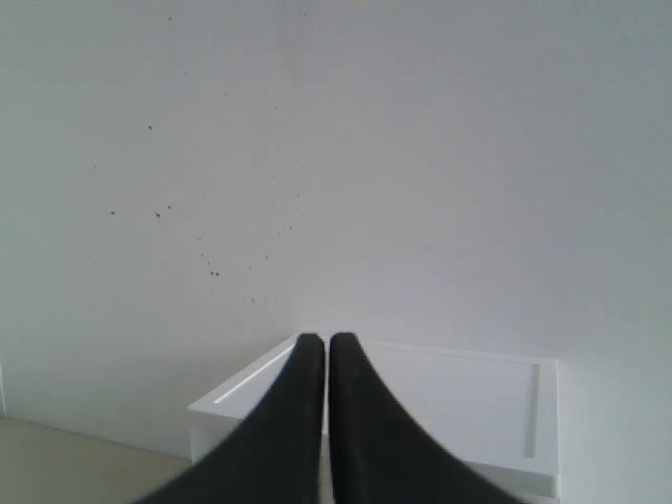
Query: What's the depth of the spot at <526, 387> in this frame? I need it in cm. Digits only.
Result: 56.7
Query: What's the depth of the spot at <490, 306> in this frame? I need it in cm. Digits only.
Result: 66.1
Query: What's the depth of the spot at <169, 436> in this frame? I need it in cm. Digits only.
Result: 91.2
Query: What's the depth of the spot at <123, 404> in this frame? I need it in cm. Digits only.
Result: 94.7
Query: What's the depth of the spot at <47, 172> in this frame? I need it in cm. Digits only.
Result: 94.3
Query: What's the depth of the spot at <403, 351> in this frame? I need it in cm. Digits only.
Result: 69.3
